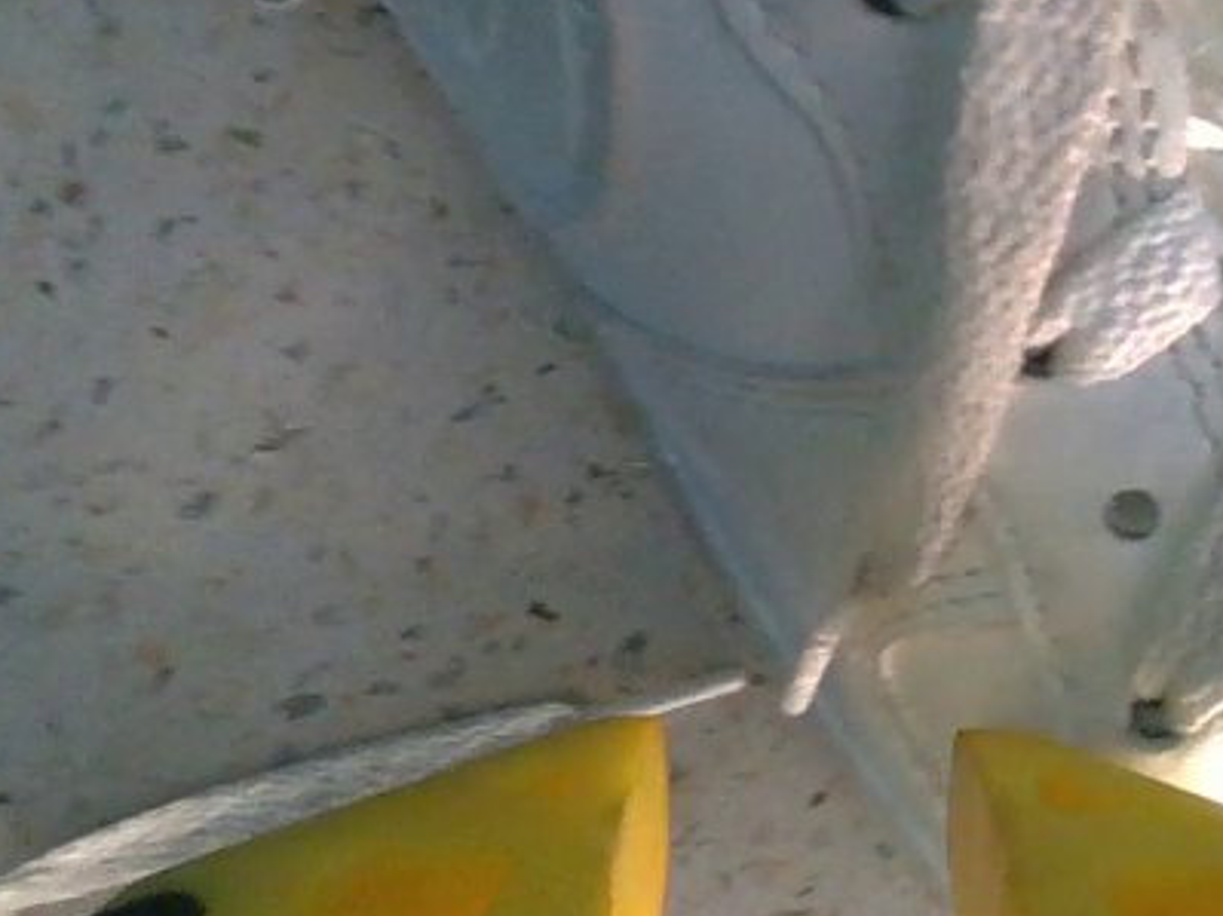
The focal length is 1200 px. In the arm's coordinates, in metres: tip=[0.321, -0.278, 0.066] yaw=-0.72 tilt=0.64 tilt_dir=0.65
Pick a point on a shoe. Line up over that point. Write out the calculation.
Shoe: pixel (1089, 372)
Where the gripper would land: (749, 701)
Error right in the picture ≈ 0.016 m
Error up in the picture ≈ 0.032 m
Picture right, in the arm's axes = (cos(yaw), sin(yaw)) = (cos(-0.72), sin(-0.72)) = (0.752, -0.659)
Picture up, in the arm's axes = (-sin(yaw), cos(yaw)) = (0.659, 0.752)
Move = error right × picture right + error up × picture up = 0.016 × (0.752, -0.659) + 0.032 × (0.659, 0.752) = (0.033, 0.014) m
New position = tip + move = (0.321, -0.278) + (0.033, 0.014) = (0.354, -0.264) m
Length of the move = √(0.033² + 0.014²) = 0.036 m
Lined up to begin with (within 0.02 m)? 0.036 ≥ 0.02, so no
